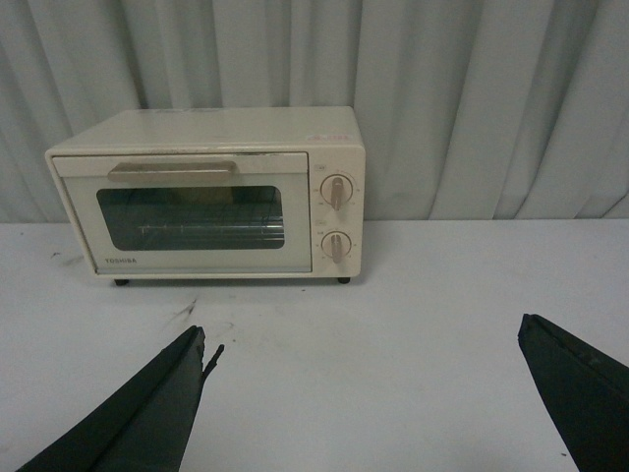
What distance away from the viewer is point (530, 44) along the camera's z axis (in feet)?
1.69

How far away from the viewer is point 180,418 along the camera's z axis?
87 millimetres

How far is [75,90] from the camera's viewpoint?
1.798 feet

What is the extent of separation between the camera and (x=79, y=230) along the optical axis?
471 millimetres

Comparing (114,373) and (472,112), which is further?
(472,112)

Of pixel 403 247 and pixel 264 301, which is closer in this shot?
pixel 264 301

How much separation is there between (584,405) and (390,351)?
14.72 inches

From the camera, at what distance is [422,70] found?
0.54 m

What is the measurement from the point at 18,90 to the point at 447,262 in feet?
2.25

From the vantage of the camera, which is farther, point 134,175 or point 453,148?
point 453,148

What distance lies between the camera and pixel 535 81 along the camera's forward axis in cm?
55.5

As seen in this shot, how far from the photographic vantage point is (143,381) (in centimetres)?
7.9

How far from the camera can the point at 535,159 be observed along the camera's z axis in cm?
61.7

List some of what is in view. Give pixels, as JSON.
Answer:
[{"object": "oven", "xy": [207, 192]}]

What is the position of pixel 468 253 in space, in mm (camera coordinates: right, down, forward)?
(246, 20, 629)

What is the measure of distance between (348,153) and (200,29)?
0.29m

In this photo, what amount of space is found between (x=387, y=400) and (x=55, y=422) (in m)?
0.32

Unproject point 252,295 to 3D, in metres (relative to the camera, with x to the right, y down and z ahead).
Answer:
(-0.085, 0.074, 0.528)
